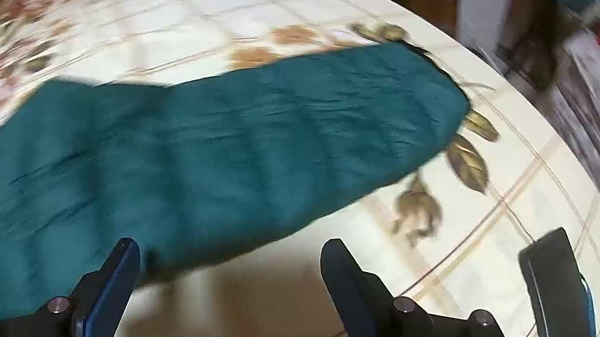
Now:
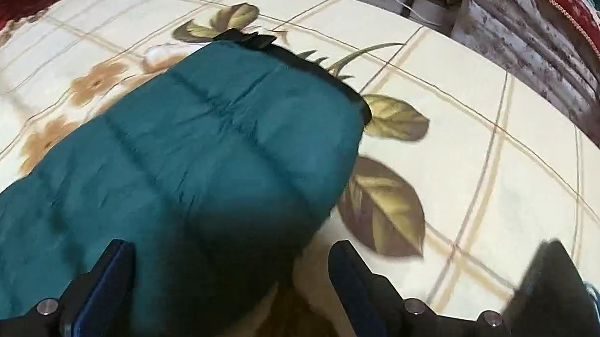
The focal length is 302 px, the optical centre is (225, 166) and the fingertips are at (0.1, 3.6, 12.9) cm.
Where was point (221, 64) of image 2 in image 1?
[400, 57]
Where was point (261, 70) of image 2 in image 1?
[421, 66]
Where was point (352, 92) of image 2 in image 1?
[466, 96]
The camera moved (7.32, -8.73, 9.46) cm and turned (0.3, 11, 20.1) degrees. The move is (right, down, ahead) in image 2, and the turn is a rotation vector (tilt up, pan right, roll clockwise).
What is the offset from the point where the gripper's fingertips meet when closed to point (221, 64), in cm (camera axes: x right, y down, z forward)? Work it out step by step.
In image 1: (400, 57)
Lens distortion: too large to triangulate
Depth by eye ≈ 17.0 cm
Right of the camera ≈ -0.3 cm
Down from the camera ≈ -6.0 cm
Offset = (right, down, depth) - fingertips = (-0.3, -6.0, 17.0) - (0.1, 3.6, 12.9) = (-0.4, -9.6, 4.1) cm
Would the fingertips close on that exact spot? no
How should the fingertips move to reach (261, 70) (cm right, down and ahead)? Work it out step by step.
In image 1: (421, 66)
Lens distortion: too large to triangulate
Depth by eye ≈ 15.8 cm
Right of the camera ≈ 2.0 cm
Down from the camera ≈ -5.2 cm
Offset = (right, down, depth) - fingertips = (2.0, -5.2, 15.8) - (0.1, 3.6, 12.9) = (1.9, -8.8, 2.9) cm
Would the fingertips close on that exact spot? no
